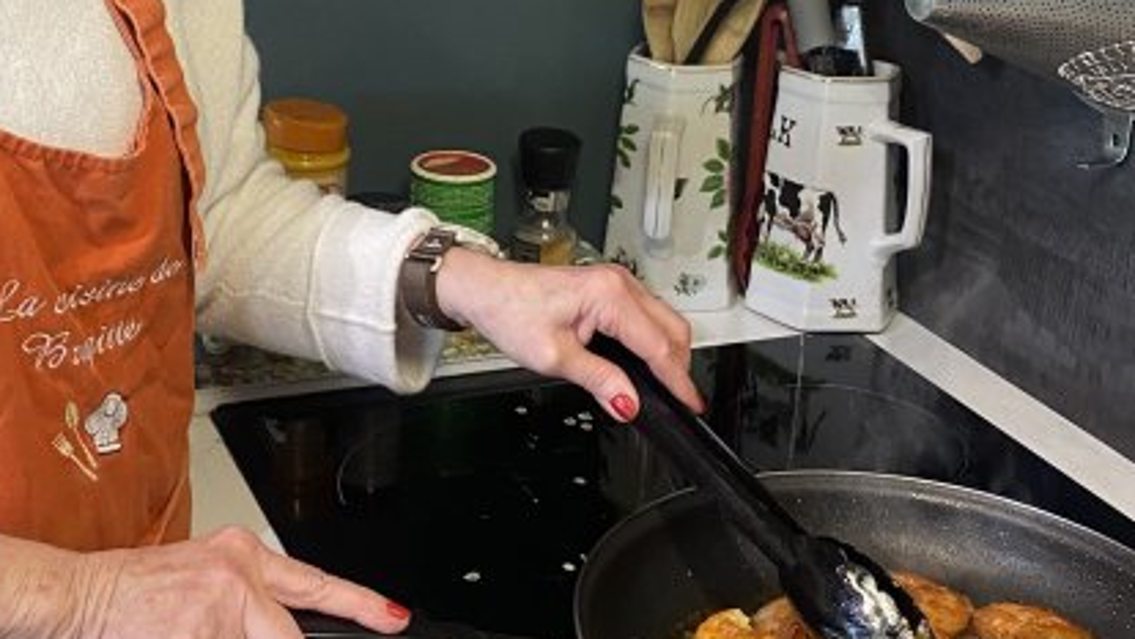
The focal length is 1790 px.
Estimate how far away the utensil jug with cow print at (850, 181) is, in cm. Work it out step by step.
Edge pixels: (875, 62), (835, 333)
True size ~ 22.2 cm
Apparent size = sqrt((875 - 835)**2 + (333 - 62)**2) = 274 px
Distance from the camera = focal length * true size / apparent size = 1790 * 22.2 / 274 = 145.0 cm
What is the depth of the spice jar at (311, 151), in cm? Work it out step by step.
Edge pixels: (319, 100), (319, 190)
True size ~ 7.0 cm
Apparent size = 190 - 100 = 90 px
Distance from the camera = focal length * true size / apparent size = 1790 * 7.0 / 90 = 139.2 cm
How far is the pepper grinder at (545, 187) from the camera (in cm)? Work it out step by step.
Edge pixels: (545, 126), (545, 265)
True size ~ 11.5 cm
Apparent size = 265 - 126 = 139 px
Distance from the camera = focal length * true size / apparent size = 1790 * 11.5 / 139 = 148.1 cm
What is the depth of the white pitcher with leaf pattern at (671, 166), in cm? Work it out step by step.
Edge pixels: (690, 64), (681, 312)
True size ~ 20.7 cm
Apparent size = sqrt((690 - 681)**2 + (312 - 64)**2) = 248 px
Distance from the camera = focal length * true size / apparent size = 1790 * 20.7 / 248 = 149.4 cm
